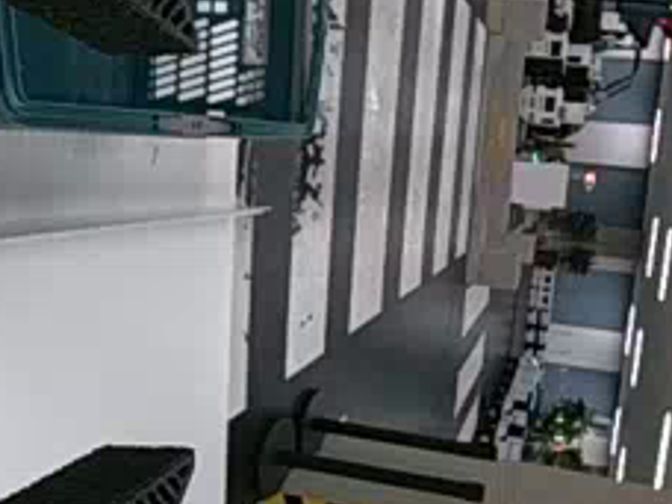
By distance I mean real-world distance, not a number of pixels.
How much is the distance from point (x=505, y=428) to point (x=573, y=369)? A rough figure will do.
15 ft.
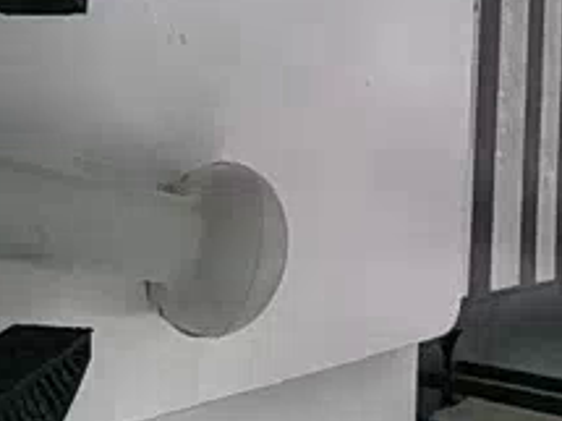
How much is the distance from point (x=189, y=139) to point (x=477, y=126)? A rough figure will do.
9 ft.
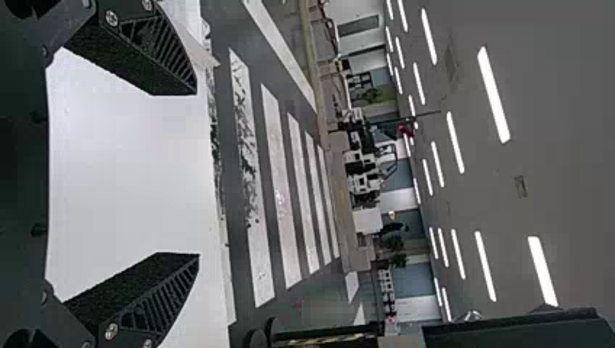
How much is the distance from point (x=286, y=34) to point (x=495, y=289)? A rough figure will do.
19 ft.
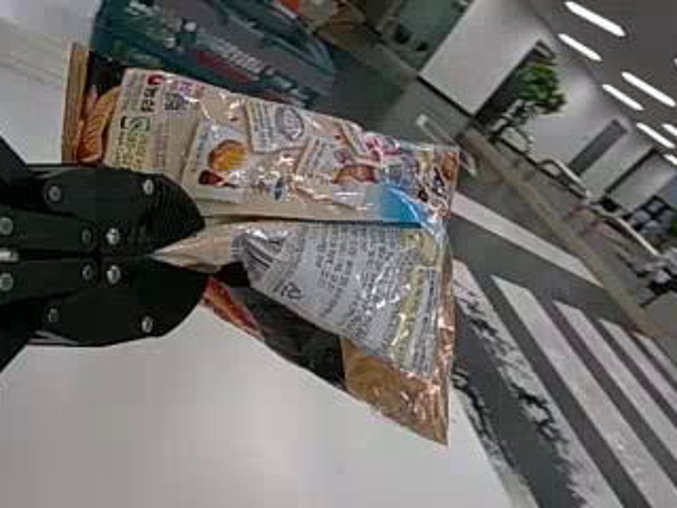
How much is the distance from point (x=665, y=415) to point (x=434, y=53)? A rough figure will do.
26 ft.
